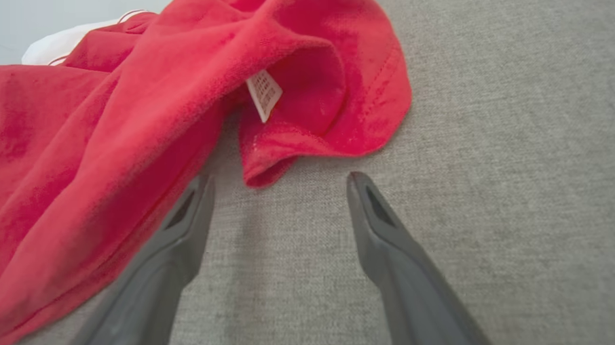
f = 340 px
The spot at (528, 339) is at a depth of 3.3 inches.
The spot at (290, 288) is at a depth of 4.2 inches.
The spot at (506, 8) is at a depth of 6.7 inches.
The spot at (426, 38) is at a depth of 6.7 inches.
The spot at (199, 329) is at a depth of 4.2 inches.
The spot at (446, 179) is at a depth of 4.6 inches.
